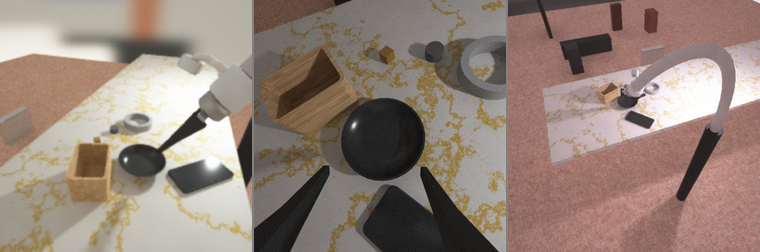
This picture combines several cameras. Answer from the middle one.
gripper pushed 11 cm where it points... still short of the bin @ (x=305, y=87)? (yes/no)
Yes
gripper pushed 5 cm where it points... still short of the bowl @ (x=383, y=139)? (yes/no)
Yes
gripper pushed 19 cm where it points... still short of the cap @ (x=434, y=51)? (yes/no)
No
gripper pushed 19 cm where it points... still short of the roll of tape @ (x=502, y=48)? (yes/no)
No
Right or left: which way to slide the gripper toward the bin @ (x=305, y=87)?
That's left.
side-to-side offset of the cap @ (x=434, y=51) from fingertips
3.6 in to the right, approximately.
